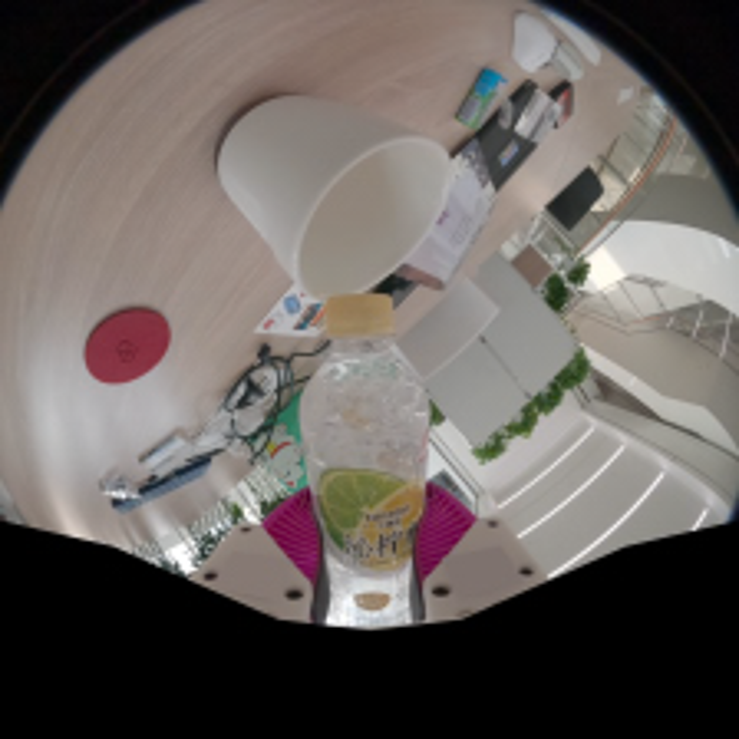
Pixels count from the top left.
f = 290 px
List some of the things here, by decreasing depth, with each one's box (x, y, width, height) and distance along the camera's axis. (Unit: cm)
1. green plant: [544, 274, 27, 39], 259.1 cm
2. green plant: [472, 350, 119, 115], 247.6 cm
3. green plant: [567, 261, 24, 26], 239.7 cm
4. black monitor: [548, 168, 56, 63], 97.2 cm
5. black cable: [221, 340, 109, 125], 44.3 cm
6. white paper card: [406, 139, 89, 145], 37.3 cm
7. white paper card: [254, 284, 69, 53], 36.5 cm
8. white cup: [218, 96, 234, 204], 14.5 cm

